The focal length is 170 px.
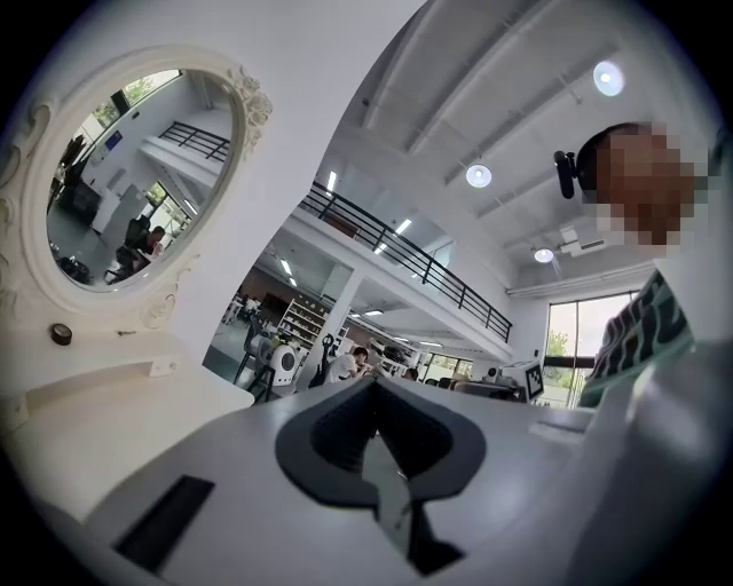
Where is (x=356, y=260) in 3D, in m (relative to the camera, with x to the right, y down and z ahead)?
(-0.219, -0.606, 3.203)

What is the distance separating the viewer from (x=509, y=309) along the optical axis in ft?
16.741

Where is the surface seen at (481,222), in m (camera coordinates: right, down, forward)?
(3.431, -2.129, 4.495)

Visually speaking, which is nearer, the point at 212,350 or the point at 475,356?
the point at 212,350

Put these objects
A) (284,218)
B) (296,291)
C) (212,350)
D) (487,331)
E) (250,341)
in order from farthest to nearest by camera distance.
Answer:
(296,291)
(487,331)
(212,350)
(250,341)
(284,218)

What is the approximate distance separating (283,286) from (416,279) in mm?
4613

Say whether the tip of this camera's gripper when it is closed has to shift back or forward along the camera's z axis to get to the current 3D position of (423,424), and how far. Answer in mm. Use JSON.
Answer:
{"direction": "back", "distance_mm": 48}

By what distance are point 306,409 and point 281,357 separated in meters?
1.741

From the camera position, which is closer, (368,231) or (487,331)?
(368,231)

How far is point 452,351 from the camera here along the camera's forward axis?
227.24 inches

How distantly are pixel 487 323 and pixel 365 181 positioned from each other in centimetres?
546.6

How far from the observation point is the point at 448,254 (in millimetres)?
4627

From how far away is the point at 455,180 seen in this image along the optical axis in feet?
12.338

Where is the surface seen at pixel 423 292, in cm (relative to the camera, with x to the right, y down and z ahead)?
(115.5, -0.3, 354.9)

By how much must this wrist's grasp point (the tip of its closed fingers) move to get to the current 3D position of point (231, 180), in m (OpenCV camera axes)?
(-0.467, -0.432, 0.320)

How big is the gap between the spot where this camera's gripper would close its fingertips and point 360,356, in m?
2.555

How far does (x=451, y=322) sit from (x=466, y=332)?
59.8cm

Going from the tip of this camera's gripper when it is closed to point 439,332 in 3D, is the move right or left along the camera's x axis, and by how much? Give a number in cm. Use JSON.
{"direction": "right", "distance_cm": 205.9}

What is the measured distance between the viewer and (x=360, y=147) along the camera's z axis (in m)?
3.795

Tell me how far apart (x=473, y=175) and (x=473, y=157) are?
101.2cm

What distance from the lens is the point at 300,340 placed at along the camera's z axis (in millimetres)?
6120

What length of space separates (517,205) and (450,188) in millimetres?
1904

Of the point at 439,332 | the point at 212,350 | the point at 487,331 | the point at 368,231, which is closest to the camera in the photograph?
the point at 212,350

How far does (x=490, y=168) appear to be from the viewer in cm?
317.0

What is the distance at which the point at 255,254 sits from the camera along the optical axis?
1010 mm

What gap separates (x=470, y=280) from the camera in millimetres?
4621

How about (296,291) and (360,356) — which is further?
(296,291)
